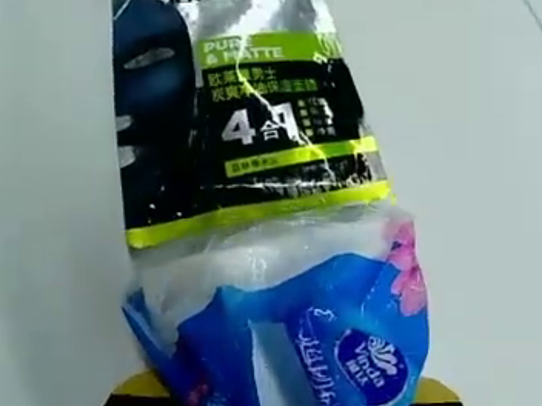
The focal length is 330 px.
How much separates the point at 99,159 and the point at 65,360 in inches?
3.77

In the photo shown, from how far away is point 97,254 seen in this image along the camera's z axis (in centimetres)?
12.8

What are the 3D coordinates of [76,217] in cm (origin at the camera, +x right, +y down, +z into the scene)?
(-8.8, 0.6, 12.9)

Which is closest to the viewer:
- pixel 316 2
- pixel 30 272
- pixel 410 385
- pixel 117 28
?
pixel 410 385

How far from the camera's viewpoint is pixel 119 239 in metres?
0.13

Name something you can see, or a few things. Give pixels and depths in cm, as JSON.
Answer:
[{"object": "blue tissue pack", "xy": [291, 400], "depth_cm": 5.7}]

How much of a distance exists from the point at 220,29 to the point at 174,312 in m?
0.14

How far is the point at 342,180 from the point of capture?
14.5 cm

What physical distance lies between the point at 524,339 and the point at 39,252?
0.933 feet

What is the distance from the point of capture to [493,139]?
0.564 ft

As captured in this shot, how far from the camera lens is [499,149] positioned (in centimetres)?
17.1

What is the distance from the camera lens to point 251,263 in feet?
0.24

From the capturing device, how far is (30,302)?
11.8 cm

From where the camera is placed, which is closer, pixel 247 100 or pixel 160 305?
pixel 160 305

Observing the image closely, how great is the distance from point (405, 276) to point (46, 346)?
0.503ft

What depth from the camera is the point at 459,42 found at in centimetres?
18.3

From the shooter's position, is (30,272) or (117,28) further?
(117,28)

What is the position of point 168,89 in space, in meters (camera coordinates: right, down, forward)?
(-0.048, -0.053, 0.140)
